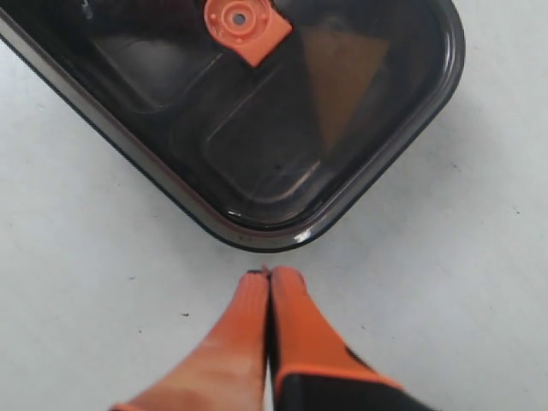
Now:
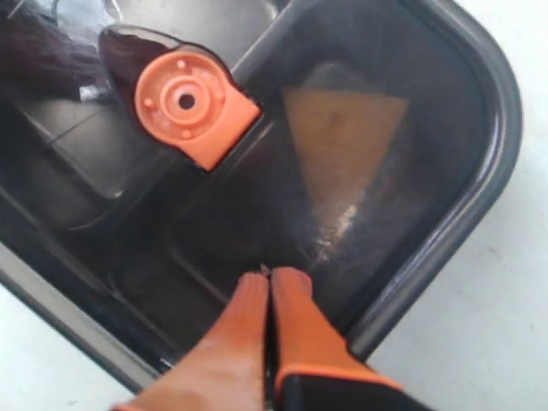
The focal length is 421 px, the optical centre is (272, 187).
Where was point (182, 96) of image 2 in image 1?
[236, 15]
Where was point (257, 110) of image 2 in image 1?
[290, 27]
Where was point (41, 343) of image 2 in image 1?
[92, 227]
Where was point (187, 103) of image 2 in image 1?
[239, 20]
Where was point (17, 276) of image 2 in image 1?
[116, 135]
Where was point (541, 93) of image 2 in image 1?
[481, 48]
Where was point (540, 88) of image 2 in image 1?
[480, 45]
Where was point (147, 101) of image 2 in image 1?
[212, 15]
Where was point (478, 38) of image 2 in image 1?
out of view
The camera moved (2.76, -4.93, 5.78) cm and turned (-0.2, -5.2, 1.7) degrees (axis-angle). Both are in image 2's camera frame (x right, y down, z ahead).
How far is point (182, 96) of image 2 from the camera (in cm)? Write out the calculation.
In image 1: (236, 15)
Lens distortion: small
Corrected for the turn = (236, 15) rotated by (0.2, 5.2, -1.7) degrees = (269, 15)
Parallax in x = 269 - 182 = 87 px
Pixels from centre = 269 - 272 = -3 px
Depth = (focal length × move right - pixels from centre × move ahead) / parallax = (421 × 2.76 - (-3) × 5.78) / 87 = (1161.96 - (-17.34)) / 87 = 1179.3 / 87 = 13.6 cm
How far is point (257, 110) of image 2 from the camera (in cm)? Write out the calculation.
In image 1: (290, 27)
Lens distortion: small
Corrected for the turn = (290, 27) rotated by (0.2, 5.2, -1.7) degrees = (324, 23)
Parallax in y = 23 - 110 = -87 px
Pixels from centre = 23 - 187 = -164 px
Depth = (focal length × move down - pixels from centre × move ahead) / parallax = (421 × (-4.93) - (-164) × 5.78) / (-87) = (-2075.53 - (-947.92)) / (-87) = -1127.61 / (-87) = 13.0 cm
